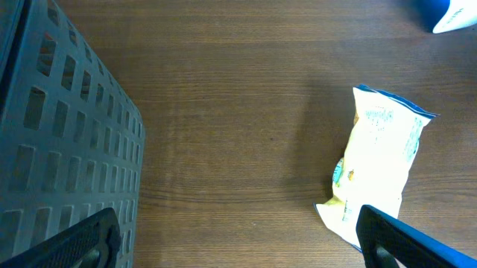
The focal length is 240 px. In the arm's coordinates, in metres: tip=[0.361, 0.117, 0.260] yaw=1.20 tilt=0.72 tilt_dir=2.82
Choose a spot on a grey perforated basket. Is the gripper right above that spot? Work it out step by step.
Grey perforated basket: at (73, 133)
Going straight down, the gripper lands at: (247, 205)
Gap right in the picture ≈ -0.131 m
Gap up in the picture ≈ 0.055 m
Picture right, in the arm's axes = (cos(yaw), sin(yaw)) = (cos(1.20), sin(1.20)) = (0.362, 0.932)
Picture up, in the arm's axes = (-sin(yaw), cos(yaw)) = (-0.932, 0.362)
Move = gap right · picture right + gap up · picture up = -0.131 · (0.362, 0.932) + 0.055 · (-0.932, 0.362) = (-0.099, -0.102) m
Goal = tip + move = (0.361, 0.117) + (-0.099, -0.102) = (0.262, 0.015) m
Distance to move = √((-0.099)² + (-0.102)²) = 0.142 m
Lined up (within 0.02 m)? 0.142 ≥ 0.02, so no
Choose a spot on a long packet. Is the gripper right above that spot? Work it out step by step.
Long packet: at (371, 170)
Going straight down, the gripper lands at: (247, 205)
Gap right in the picture ≈ 0.162 m
Gap up in the picture ≈ 0.045 m
Picture right, in the arm's axes = (cos(yaw), sin(yaw)) = (cos(1.20), sin(1.20)) = (0.362, 0.932)
Picture up, in the arm's axes = (-sin(yaw), cos(yaw)) = (-0.932, 0.362)
Move = gap right · picture right + gap up · picture up = 0.162 · (0.362, 0.932) + 0.045 · (-0.932, 0.362) = (0.017, 0.167) m
Goal = tip + move = (0.361, 0.117) + (0.017, 0.167) = (0.378, 0.284) m
Distance to move = √(0.017² + 0.167²) = 0.168 m
Lined up (within 0.02 m)? 0.168 ≥ 0.02, so no
